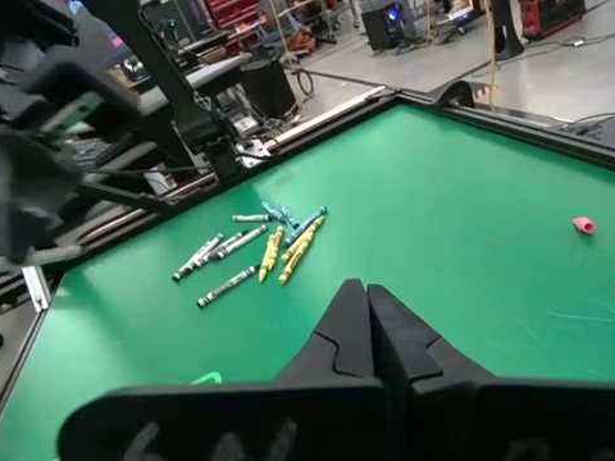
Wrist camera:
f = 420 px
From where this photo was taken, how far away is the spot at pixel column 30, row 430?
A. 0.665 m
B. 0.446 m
B
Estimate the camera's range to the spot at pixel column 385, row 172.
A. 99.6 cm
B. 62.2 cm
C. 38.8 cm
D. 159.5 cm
B
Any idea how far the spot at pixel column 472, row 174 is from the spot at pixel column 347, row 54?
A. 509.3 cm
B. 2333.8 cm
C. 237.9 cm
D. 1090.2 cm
A
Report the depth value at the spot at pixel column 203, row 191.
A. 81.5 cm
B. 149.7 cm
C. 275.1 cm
A
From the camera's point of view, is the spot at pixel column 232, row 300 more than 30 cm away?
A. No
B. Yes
B
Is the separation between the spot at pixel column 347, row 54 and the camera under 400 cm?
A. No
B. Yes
A
